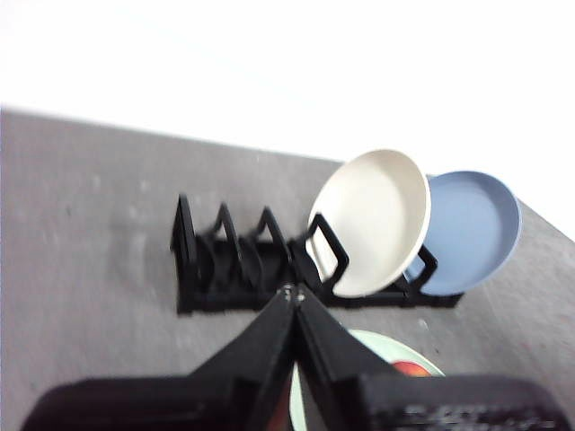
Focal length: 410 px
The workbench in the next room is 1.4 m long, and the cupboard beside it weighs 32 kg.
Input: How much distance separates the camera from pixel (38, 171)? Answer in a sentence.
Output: From the viewpoint of this photo, pixel (38, 171) is 0.582 m away.
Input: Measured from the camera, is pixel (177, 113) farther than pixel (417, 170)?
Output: Yes.
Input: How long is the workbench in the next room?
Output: The workbench in the next room is 1.4 m long.
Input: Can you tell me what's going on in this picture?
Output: A dark gripper reaches over a grey surface toward a pale green dish with something red on it, while a black rack behind holds a cream plate and a blue one.
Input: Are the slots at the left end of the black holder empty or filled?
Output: The slots at the left end are empty.
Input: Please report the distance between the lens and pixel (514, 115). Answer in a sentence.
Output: The depth of pixel (514, 115) is 1.057 m.
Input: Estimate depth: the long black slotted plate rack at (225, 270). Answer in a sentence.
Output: From where the picture was taken, the long black slotted plate rack at (225, 270) is about 0.504 m away.
